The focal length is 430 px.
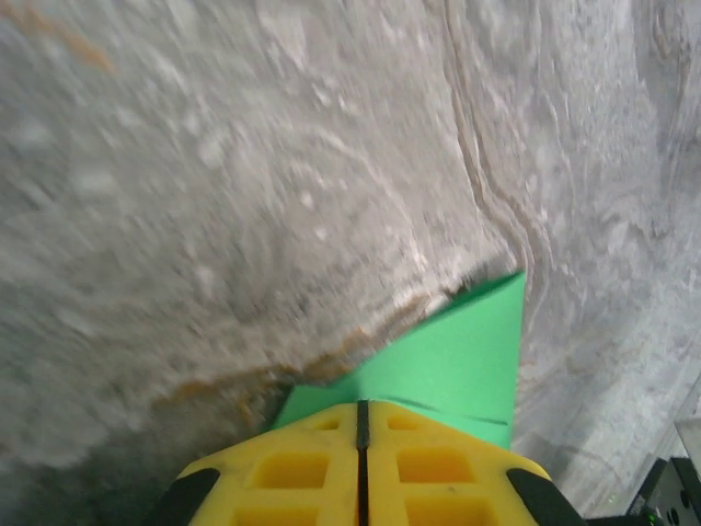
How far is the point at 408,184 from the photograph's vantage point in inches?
3.53

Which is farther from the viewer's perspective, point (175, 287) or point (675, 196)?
point (675, 196)

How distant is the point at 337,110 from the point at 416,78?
21mm

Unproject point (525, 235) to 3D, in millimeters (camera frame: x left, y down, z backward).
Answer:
(-52, -9, -131)

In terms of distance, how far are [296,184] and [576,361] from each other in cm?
17.6

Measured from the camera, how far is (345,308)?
0.085 m

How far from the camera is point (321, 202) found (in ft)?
0.247

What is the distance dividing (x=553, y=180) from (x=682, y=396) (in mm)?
517

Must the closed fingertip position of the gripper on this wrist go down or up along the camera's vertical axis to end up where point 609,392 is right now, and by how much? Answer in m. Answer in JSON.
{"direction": "down", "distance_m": 0.041}

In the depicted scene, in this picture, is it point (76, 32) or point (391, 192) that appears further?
point (391, 192)

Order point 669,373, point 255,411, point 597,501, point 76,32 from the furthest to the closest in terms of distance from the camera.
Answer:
1. point 669,373
2. point 597,501
3. point 255,411
4. point 76,32

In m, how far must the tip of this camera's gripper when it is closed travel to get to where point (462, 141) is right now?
0.068

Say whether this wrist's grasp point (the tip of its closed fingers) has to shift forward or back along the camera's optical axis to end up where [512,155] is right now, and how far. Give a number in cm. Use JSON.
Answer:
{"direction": "forward", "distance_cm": 2.3}

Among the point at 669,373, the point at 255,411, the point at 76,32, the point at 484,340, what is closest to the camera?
the point at 76,32

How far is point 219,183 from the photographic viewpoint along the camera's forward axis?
0.062 metres

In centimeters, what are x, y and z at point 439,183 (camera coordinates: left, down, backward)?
(-1.9, -1.8, -9.7)

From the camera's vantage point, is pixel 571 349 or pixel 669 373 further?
pixel 669 373

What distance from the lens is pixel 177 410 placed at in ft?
0.215

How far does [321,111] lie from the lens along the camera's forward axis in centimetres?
7.1

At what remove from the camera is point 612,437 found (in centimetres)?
28.7

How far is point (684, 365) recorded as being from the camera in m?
0.446

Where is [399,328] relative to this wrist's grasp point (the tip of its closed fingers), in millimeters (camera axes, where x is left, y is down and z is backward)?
(-9, -20, -6)

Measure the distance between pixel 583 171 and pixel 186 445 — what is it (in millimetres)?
149

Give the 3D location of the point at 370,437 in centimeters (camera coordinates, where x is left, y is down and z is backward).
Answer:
(-0.2, 2.9, -7.2)

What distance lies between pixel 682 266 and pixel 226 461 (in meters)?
0.366

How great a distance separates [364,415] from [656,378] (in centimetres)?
37.0

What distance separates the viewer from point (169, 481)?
0.221 feet
